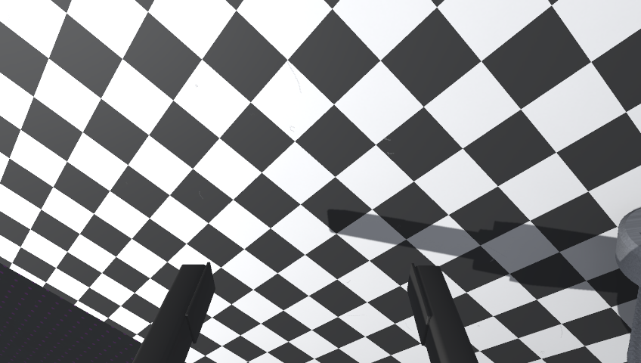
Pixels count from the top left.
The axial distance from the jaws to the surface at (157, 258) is 53 millimeters.
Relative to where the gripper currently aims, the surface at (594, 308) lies 119 millimeters right and 40 millimeters down.
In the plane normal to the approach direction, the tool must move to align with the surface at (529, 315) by 97 millimeters right and 50 millimeters down.
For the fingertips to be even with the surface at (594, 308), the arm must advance 23 millimeters.
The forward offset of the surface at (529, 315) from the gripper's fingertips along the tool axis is 28 millimeters.
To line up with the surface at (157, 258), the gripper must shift left.
